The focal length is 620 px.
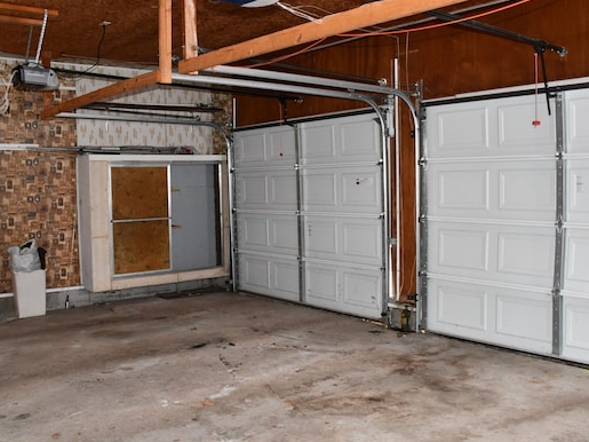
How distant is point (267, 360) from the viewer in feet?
18.5

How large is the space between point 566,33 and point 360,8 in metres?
2.98

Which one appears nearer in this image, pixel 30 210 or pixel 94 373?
pixel 94 373

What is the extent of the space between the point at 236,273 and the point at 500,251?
4.42 metres

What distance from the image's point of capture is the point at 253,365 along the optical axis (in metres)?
5.46

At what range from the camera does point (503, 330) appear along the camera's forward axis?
5.78 m

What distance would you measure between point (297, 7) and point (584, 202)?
3086 mm

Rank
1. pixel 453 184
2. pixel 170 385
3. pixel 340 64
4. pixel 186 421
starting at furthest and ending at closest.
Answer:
pixel 340 64 > pixel 453 184 > pixel 170 385 > pixel 186 421

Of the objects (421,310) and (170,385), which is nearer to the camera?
(170,385)

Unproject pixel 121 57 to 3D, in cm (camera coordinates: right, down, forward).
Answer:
(-220, -207, 800)

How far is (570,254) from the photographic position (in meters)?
5.29

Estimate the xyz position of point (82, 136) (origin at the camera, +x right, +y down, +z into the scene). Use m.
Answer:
(-2.82, -1.12, 8.37)

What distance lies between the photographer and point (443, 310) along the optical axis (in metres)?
6.30

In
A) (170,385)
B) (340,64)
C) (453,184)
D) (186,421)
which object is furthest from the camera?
(340,64)

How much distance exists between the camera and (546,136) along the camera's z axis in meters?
5.38

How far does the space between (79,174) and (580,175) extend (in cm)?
613

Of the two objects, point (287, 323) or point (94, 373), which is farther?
point (287, 323)

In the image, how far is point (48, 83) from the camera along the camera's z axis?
5908mm

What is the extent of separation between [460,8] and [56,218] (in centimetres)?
563

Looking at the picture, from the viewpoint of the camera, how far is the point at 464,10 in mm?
5996

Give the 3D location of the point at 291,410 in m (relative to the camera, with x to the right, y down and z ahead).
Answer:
(-0.02, 1.33, 4.39)

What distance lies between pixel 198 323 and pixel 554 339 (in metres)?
3.79

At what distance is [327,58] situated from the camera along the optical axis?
7594 mm
